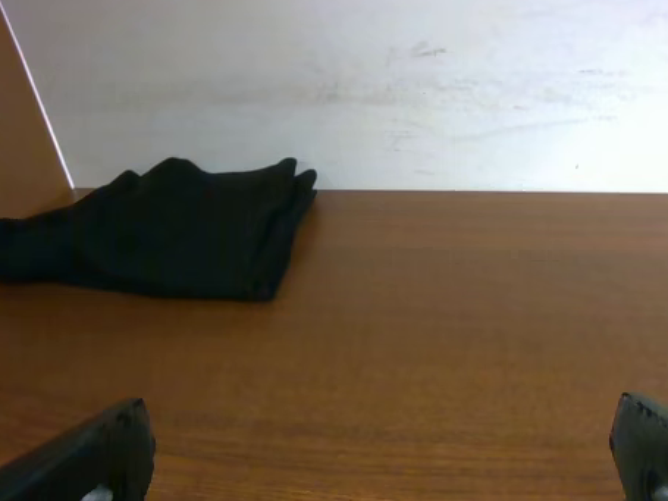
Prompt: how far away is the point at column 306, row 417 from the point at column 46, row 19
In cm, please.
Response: 61.4 cm

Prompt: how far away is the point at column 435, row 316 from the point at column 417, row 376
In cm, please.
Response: 7.1 cm

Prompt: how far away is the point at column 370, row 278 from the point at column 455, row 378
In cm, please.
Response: 14.7 cm

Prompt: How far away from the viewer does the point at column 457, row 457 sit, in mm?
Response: 276 mm

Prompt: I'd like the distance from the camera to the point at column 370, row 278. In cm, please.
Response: 45.4 cm

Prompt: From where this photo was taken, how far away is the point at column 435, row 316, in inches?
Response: 15.5 in

